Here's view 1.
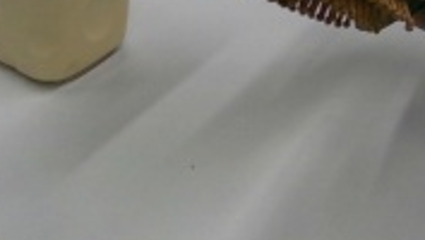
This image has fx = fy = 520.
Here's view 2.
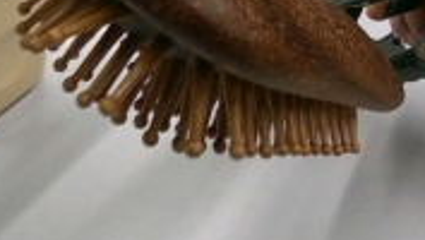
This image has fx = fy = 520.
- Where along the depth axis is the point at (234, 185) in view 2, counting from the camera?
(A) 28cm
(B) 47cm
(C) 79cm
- (A)
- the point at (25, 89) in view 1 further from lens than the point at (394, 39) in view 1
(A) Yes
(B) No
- (B)
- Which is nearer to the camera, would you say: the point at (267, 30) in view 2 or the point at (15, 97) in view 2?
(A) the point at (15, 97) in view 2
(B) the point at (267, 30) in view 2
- (B)
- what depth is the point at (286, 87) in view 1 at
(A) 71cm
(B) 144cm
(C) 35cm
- (C)
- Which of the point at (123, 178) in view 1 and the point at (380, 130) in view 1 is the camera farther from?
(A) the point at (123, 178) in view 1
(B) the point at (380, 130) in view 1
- (B)
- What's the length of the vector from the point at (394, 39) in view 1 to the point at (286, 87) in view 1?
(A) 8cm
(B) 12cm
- (B)
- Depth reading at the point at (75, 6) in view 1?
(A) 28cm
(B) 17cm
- (A)
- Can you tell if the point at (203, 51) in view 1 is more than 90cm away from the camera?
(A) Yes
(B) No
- (B)
